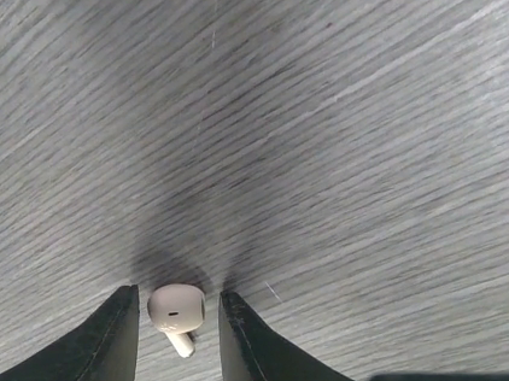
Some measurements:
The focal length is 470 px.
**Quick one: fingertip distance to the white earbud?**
About 4 mm.

